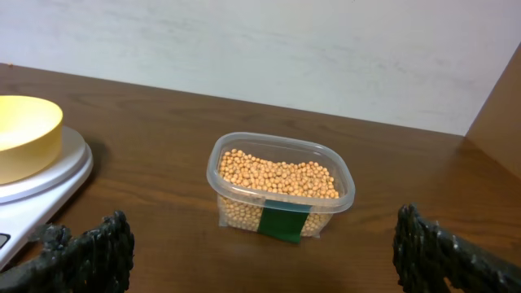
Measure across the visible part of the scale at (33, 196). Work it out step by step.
Physical size ≈ 4.6 cm
Opposite edges: (18, 180), (53, 214)
Apparent size = √((53 - 18)² + (214 - 180)²) = 49 px
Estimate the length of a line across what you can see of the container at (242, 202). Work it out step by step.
Physical size ≈ 15.2 cm
Opposite edges: (206, 171), (353, 202)
Apparent size = √((353 - 206)² + (202 - 171)²) = 150 px
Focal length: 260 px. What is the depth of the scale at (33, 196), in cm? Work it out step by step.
Depth = focal length · physical size / apparent size = 260 · 4.6 / 49 = 24.4 cm
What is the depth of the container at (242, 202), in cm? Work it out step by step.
Depth = focal length · physical size / apparent size = 260 · 15.2 / 150 = 26.3 cm
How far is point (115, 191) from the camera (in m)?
0.322
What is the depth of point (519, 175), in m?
0.532
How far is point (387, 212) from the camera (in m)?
0.362
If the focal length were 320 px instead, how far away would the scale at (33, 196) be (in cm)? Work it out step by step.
Depth = focal length · physical size / apparent size = 320 · 4.6 / 49 = 30.0 cm
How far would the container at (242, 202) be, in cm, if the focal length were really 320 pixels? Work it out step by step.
Depth = focal length · physical size / apparent size = 320 · 15.2 / 150 = 32.4 cm
